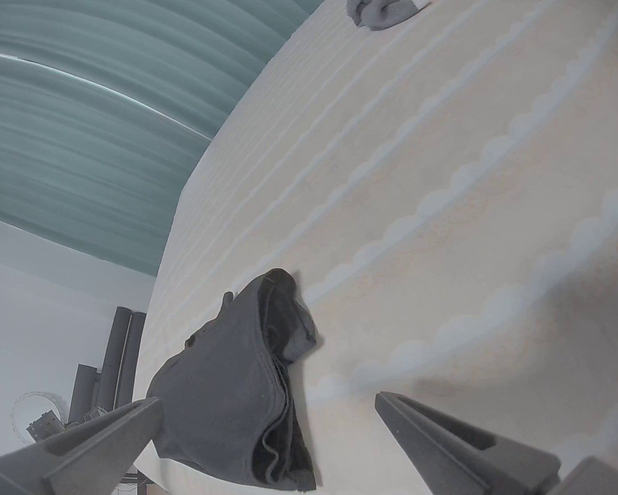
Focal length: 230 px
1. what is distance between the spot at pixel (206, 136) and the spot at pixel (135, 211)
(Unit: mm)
905
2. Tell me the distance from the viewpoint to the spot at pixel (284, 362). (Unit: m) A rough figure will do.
0.16
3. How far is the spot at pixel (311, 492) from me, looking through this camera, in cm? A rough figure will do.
10
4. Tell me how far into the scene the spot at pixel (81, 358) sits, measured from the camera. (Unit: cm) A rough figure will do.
136
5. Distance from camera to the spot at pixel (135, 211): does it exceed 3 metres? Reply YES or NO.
NO.
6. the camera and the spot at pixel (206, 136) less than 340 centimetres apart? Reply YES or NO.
YES.
